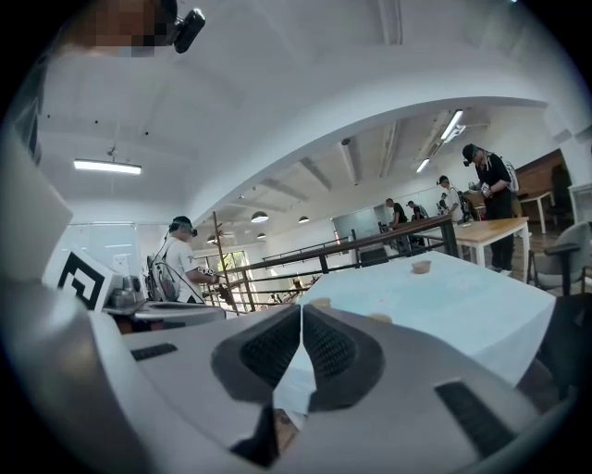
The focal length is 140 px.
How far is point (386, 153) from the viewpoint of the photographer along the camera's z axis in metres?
3.919

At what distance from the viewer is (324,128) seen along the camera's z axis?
1.261 meters

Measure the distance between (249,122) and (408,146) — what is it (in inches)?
193.94

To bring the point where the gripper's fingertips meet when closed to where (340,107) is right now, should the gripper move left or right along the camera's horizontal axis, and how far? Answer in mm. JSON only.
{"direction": "right", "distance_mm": 448}

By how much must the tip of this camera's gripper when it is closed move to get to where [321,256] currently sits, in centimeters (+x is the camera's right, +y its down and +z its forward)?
(22.9, 16.4, 131.8)

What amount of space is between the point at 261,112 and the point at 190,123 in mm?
1496

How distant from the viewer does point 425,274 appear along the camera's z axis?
0.574 meters

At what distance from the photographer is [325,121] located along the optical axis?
125.7 centimetres

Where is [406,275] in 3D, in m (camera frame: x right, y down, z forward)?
(0.597, 0.222, 0.663)

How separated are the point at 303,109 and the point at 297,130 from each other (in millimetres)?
327

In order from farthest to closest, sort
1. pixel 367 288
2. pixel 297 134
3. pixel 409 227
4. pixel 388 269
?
pixel 297 134 > pixel 409 227 > pixel 388 269 > pixel 367 288

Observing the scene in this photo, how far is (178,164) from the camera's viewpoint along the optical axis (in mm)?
2506

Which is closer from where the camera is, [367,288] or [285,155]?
[367,288]

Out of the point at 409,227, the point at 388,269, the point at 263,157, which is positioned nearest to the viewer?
the point at 388,269

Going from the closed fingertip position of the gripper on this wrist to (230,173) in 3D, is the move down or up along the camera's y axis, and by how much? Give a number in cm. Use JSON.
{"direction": "up", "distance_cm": 102.8}

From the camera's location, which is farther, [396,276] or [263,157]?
[263,157]

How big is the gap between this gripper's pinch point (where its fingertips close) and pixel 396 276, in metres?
0.840

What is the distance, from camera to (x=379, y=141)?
11.513 feet

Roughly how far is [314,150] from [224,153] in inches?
68.02

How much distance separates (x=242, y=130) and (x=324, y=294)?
261.1 centimetres

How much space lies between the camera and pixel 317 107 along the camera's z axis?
1.303 metres

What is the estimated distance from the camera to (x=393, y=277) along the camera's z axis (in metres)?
0.706

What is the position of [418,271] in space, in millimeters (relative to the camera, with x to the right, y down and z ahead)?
(631, 191, 606)

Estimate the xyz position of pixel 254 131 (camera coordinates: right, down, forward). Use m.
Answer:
(-0.673, -1.553, 1.773)

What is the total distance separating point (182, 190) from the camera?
3067 mm

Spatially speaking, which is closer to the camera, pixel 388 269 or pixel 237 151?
pixel 388 269

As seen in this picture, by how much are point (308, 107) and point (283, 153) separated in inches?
26.67
